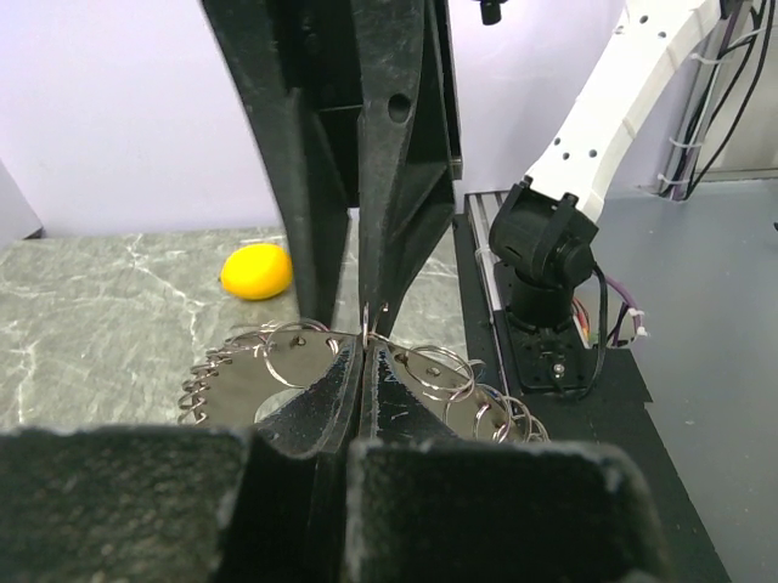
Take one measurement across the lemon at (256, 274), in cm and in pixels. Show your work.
Real size ≈ 6.6 cm
Edges: (256, 244), (256, 299)
Size in pixels = 299 - 244 = 55 px
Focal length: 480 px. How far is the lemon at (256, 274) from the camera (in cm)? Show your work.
Distance = focal length × real size / size in pixels = 480 × 6.6 / 55 = 57.6 cm
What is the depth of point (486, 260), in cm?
60.9
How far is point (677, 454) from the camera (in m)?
0.38
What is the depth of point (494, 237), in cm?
44.1
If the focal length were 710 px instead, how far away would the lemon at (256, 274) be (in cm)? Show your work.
Distance = focal length × real size / size in pixels = 710 × 6.6 / 55 = 85.2 cm
